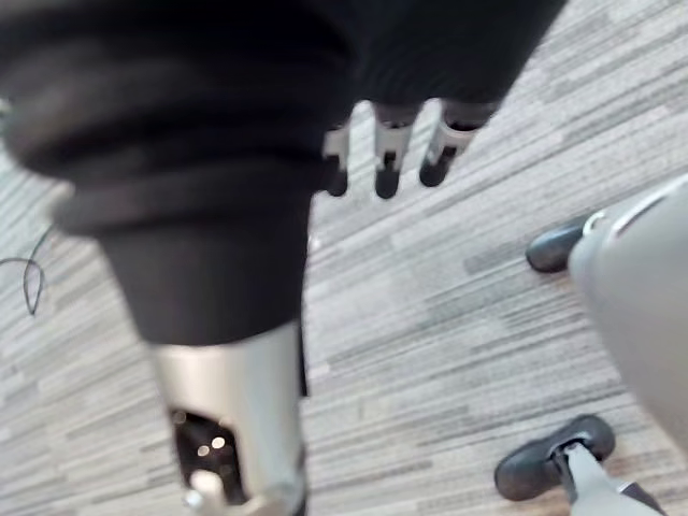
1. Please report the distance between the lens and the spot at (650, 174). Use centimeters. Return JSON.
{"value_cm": 47.2}
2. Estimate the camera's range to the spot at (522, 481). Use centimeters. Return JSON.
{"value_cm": 47.7}
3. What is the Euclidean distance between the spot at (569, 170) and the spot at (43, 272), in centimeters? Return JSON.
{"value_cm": 145.2}
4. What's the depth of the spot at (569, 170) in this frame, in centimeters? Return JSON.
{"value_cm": 51.6}
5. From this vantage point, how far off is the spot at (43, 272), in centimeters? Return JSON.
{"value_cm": 106.2}
